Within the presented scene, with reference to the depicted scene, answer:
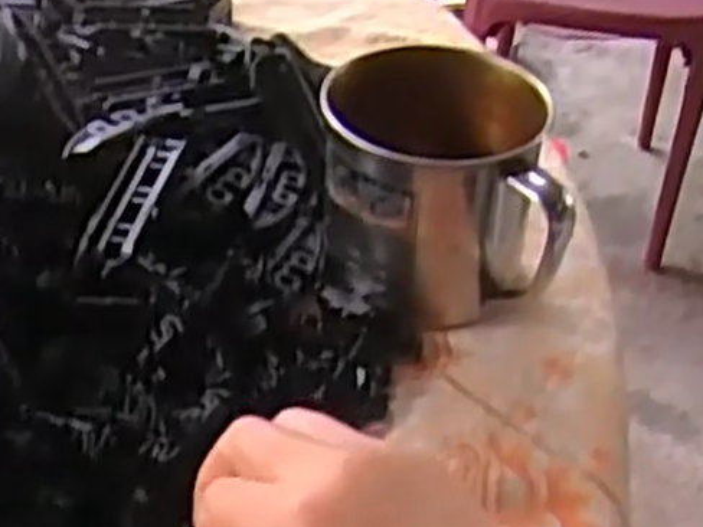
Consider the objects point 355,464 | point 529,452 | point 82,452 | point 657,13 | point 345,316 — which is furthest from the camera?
point 657,13

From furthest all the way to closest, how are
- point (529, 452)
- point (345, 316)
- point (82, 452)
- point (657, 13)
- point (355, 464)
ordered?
point (657, 13) → point (345, 316) → point (529, 452) → point (82, 452) → point (355, 464)

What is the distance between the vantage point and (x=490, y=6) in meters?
1.35

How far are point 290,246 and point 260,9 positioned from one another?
9.82 inches

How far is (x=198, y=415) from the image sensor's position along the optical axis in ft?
1.30

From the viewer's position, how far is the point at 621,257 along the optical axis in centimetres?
153.8

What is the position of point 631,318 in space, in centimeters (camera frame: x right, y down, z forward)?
(36.5, 7.2, 146.2)

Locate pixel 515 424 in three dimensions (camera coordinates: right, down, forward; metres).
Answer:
(0.064, 0.062, 0.436)

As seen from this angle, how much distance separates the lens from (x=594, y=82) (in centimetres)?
174.1

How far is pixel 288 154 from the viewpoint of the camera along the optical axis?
20.17 inches

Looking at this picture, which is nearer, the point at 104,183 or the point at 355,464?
the point at 355,464

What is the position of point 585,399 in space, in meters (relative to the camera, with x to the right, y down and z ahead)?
(0.093, 0.054, 0.445)

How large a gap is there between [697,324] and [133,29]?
40.01 inches

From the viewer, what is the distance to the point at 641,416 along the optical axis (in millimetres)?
1330

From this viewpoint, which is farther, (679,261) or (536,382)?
(679,261)

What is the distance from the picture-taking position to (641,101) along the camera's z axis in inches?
62.60

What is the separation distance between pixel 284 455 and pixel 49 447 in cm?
9.0

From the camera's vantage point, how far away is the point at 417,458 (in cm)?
33.1

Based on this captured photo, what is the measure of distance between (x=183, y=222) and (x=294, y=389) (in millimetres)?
86

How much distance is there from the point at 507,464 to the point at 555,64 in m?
1.43

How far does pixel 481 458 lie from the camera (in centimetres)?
42.3

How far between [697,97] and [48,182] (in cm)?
101.8

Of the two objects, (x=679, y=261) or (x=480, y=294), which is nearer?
(x=480, y=294)
